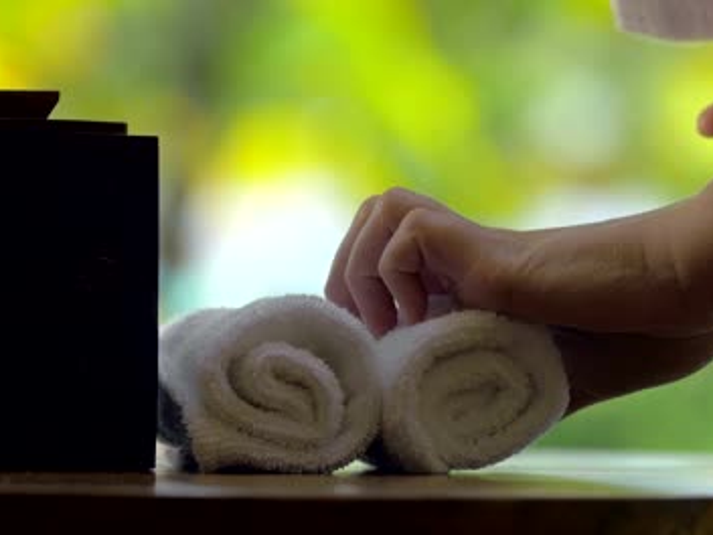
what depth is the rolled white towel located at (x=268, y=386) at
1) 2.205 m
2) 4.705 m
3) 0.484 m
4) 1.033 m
4) 1.033 m
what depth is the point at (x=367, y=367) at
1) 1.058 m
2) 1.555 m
1) 1.058 m
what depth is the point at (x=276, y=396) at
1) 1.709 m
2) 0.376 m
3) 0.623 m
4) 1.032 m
4) 1.032 m
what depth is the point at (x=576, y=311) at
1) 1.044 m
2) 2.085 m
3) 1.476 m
1) 1.044 m
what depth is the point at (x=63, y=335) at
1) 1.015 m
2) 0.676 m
1) 1.015 m
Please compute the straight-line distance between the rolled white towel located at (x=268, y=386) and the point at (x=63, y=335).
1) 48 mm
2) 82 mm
2) 82 mm
